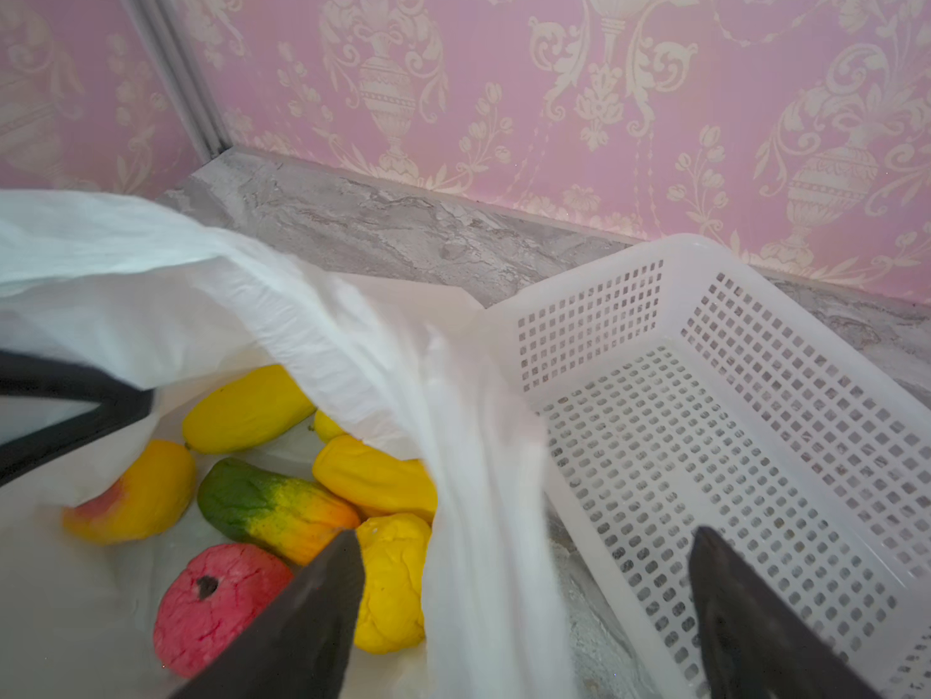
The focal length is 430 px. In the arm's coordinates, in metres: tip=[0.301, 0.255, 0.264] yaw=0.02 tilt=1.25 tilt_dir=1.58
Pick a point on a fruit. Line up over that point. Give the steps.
Fruit: at (273, 507)
Where the gripper would land: (501, 691)
Gap right in the image ≈ -0.160 m
Gap up in the image ≈ 0.087 m
Image right, in the arm's axes = (cos(yaw), sin(yaw)) = (cos(0.02), sin(0.02)) = (1.000, 0.020)
Image up, in the arm's axes = (-sin(yaw), cos(yaw)) = (-0.020, 1.000)
Move = gap right · image right + gap up · image up = -0.160 · (1.000, 0.020) + 0.087 · (-0.020, 1.000) = (-0.162, 0.084) m
Goal = tip + move = (0.301, 0.255) + (-0.162, 0.084) = (0.139, 0.339) m
Distance to move = √((-0.162)² + 0.084²) = 0.182 m
Lined up before the move (within 0.02 m)? 0.182 ≥ 0.02, so no
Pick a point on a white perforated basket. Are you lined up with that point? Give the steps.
White perforated basket: at (766, 431)
Where the gripper would land: (501, 691)
Gap right in the image ≈ 0.239 m
Gap up in the image ≈ 0.171 m
Image right, in the arm's axes = (cos(yaw), sin(yaw)) = (cos(0.02), sin(0.02)) = (1.000, 0.020)
Image up, in the arm's axes = (-sin(yaw), cos(yaw)) = (-0.020, 1.000)
Move = gap right · image right + gap up · image up = 0.239 · (1.000, 0.020) + 0.171 · (-0.020, 1.000) = (0.236, 0.176) m
Goal = tip + move = (0.301, 0.255) + (0.236, 0.176) = (0.537, 0.431) m
Distance to move = √(0.236² + 0.176²) = 0.294 m
Lined up (within 0.02 m)? 0.294 ≥ 0.02, so no
